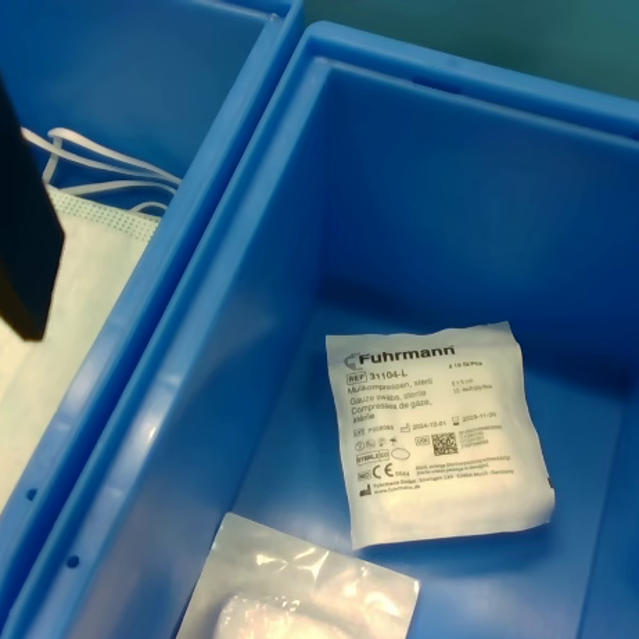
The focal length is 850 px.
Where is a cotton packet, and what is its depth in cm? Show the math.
Pixel: (438, 440)
Edges: (431, 334), (452, 535)
Size in the image = sqrt((452 - 431)**2 + (535 - 334)**2) = 202 px
Real size ~ 7.9 cm
Depth = focal length * real size / size in the image = 850 * 7.9 / 202 = 33.2 cm
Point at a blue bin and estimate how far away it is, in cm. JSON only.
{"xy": [416, 190], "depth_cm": 29.5}
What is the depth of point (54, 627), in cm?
18.5
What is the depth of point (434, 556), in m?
0.31
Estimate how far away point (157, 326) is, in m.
0.22
